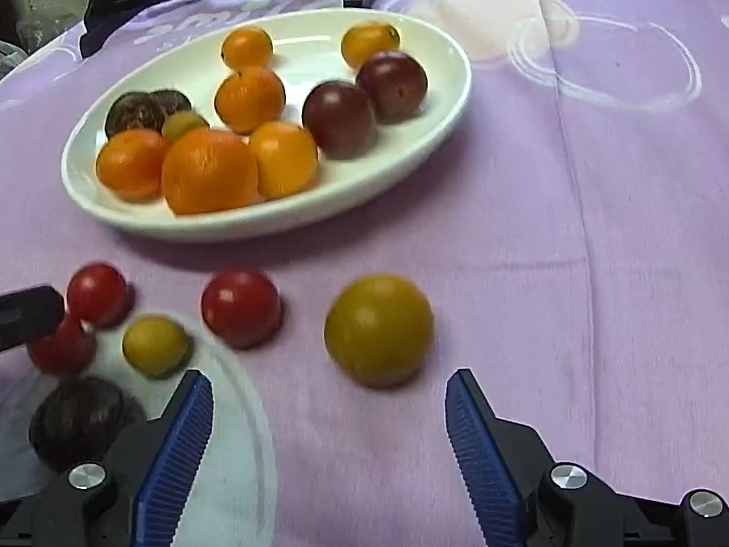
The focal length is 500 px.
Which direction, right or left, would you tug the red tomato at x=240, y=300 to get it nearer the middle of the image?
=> right
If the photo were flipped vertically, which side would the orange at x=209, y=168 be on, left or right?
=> left
